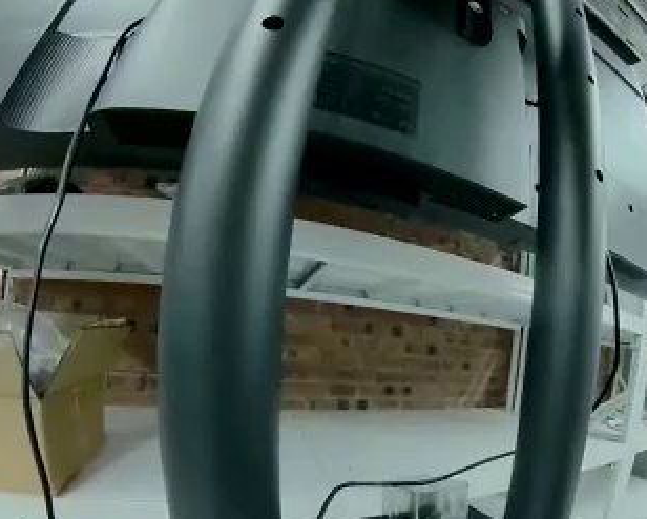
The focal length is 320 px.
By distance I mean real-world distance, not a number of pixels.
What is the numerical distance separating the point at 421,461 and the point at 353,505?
237mm

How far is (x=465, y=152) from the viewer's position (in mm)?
243

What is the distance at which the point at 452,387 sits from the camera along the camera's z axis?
3.868ft

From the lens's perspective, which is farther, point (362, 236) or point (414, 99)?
point (362, 236)

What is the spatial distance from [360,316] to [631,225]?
3.133ft

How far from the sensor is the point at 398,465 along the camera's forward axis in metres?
0.543

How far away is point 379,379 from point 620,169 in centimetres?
102.9

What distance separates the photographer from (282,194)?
0.453 ft

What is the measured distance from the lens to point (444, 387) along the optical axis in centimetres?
116.9

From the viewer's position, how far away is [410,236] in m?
1.279

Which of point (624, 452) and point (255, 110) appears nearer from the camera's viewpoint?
point (255, 110)

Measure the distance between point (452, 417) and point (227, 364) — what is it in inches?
44.17

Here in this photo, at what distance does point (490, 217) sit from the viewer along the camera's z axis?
0.902 ft

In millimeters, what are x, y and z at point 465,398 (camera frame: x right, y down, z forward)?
(602, 584, 1180)

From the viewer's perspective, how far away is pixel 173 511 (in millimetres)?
107

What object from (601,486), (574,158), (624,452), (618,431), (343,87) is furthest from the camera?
(601,486)

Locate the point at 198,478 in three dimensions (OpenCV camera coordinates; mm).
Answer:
(-53, 78, 104)

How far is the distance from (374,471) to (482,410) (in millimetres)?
824

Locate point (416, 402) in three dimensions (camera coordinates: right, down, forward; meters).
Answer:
(0.360, 0.565, 1.141)

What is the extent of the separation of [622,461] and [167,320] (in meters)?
1.241

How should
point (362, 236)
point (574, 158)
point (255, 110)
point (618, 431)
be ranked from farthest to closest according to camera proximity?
point (618, 431) > point (362, 236) > point (574, 158) > point (255, 110)

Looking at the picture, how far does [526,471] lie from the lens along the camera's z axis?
135 millimetres

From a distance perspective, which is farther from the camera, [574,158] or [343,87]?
[343,87]
